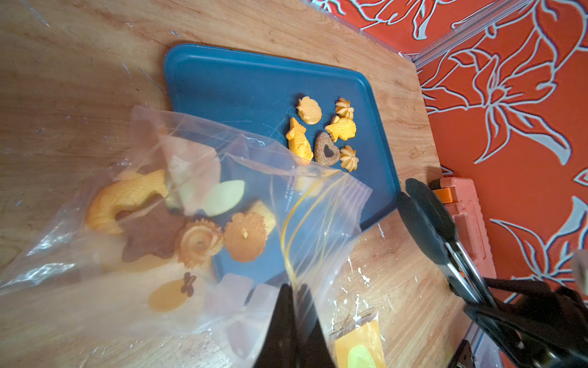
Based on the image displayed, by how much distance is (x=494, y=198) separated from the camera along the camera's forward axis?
1.971ft

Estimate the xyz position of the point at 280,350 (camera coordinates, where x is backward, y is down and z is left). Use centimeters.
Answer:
(-6.2, 4.8, 0.5)

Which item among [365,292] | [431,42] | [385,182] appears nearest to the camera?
[365,292]

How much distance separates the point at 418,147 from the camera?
555mm

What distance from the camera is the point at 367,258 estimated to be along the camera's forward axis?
34.5 centimetres

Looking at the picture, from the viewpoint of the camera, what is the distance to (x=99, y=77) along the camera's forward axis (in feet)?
0.59

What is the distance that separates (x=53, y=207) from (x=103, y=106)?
0.08m

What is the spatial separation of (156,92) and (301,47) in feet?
0.80

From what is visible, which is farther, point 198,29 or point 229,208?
point 198,29

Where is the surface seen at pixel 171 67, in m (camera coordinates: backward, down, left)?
(-0.215, -0.108, 0.132)

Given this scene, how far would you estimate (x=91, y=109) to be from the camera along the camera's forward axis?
17.4cm

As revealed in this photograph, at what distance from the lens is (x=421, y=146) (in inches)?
22.29

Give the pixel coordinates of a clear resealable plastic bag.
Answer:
[197,165]

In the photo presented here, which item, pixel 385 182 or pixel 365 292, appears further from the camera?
pixel 385 182

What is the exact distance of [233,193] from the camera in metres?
0.22

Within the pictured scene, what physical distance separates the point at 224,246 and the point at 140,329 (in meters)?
0.08

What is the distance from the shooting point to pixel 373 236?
36.6cm

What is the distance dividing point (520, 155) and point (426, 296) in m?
0.46
